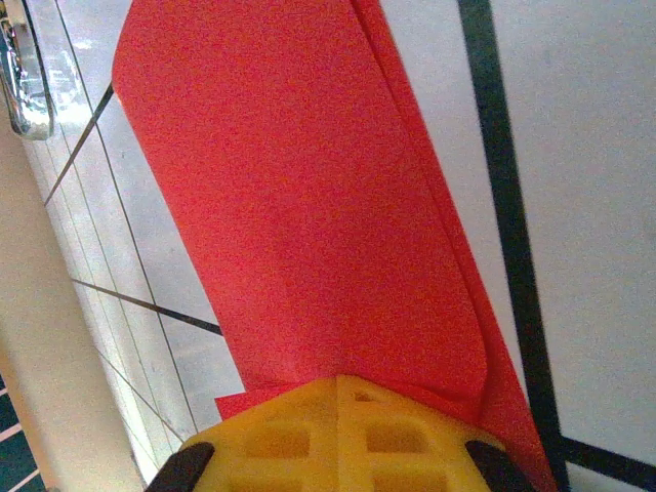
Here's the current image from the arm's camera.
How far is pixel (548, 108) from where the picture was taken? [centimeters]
Seen from the camera, pixel (548, 108) lies at a depth of 4.5 cm.
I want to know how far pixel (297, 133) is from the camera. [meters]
Pixel (297, 133) appears at a camera distance of 0.080 m.
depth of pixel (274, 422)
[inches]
The distance between the lens and pixel (274, 422) is 2.8 in.
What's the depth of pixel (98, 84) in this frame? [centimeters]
The camera sees pixel (98, 84) at a depth of 17.6 cm.
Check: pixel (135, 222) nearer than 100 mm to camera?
no
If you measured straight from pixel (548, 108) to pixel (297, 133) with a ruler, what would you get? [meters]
The Euclidean distance from pixel (548, 108) to pixel (297, 133) measures 0.047 m.
